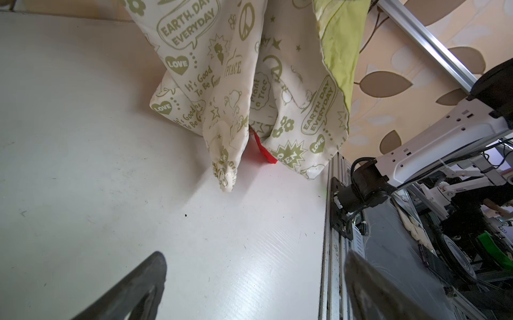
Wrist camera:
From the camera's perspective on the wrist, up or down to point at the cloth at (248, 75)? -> Up
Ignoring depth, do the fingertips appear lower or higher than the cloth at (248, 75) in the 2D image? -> Lower
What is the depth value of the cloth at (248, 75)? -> 18cm
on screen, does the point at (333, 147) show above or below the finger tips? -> Above
